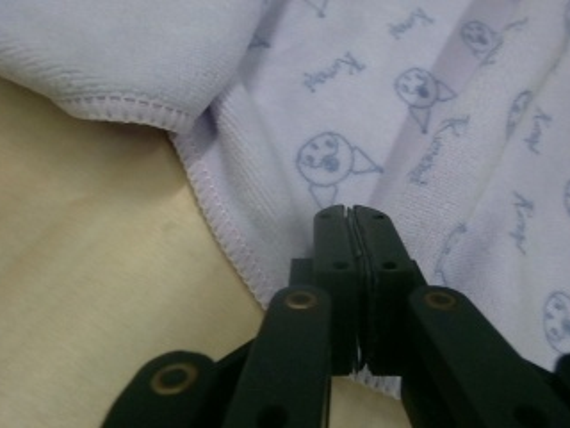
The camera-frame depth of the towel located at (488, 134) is 17 centimetres.
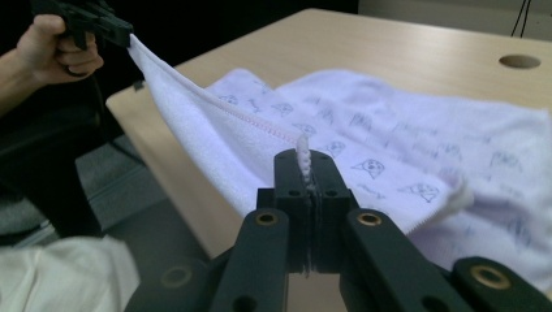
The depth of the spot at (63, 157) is 43 centimetres.
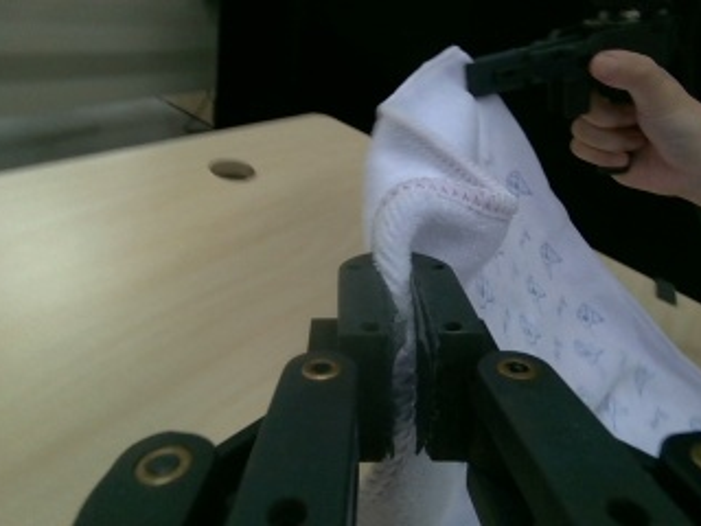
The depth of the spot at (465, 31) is 112 centimetres.
